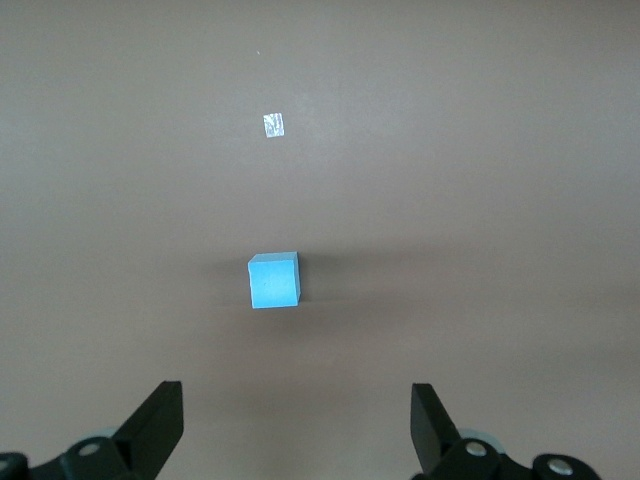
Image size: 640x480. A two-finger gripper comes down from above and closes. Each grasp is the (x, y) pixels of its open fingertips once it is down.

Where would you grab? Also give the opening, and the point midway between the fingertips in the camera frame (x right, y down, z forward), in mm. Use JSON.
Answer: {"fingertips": [[246, 279], [305, 275]], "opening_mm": 78, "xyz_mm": [-62, 44, 511]}

